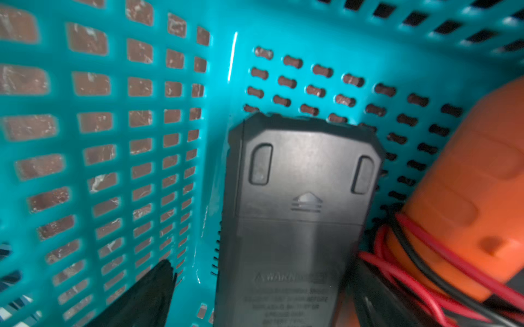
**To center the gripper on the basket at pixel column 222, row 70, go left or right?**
Left.

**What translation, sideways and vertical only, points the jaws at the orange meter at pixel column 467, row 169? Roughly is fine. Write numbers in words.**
Three inches to the right, two inches up.

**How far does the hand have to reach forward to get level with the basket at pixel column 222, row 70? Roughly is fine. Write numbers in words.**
Two inches.

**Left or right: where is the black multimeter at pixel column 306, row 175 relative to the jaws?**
Right.

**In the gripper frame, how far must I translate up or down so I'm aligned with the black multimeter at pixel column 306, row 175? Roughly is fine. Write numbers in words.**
Two inches up.

